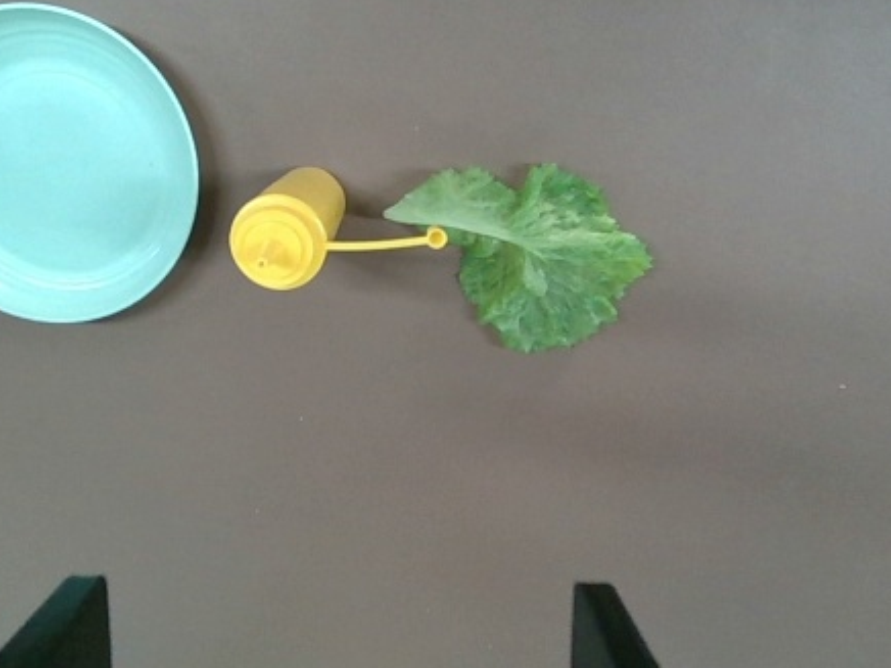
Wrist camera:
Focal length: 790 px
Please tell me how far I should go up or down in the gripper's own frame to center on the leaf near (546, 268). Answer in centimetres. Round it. up: 5 centimetres
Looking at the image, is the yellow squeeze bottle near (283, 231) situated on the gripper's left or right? left
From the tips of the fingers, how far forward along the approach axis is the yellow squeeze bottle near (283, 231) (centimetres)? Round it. ~22 centimetres
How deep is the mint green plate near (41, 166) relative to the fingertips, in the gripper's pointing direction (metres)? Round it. ~0.37 metres
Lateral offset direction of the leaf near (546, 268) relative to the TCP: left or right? right
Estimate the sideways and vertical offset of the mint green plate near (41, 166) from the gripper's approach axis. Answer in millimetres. left: 219 millimetres, then up: 113 millimetres
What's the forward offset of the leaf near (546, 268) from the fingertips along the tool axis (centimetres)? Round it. ~35 centimetres
